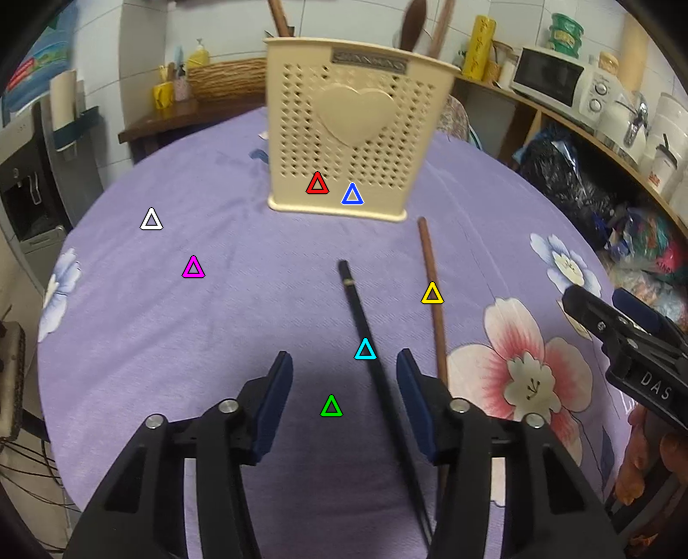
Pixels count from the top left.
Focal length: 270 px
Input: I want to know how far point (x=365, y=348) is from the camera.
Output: 0.154 metres
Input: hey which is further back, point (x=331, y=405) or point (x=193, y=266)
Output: point (x=193, y=266)
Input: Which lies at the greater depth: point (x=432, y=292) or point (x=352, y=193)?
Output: point (x=352, y=193)
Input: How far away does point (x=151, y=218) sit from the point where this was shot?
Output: 0.204 metres
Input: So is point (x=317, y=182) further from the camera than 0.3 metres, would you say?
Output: no
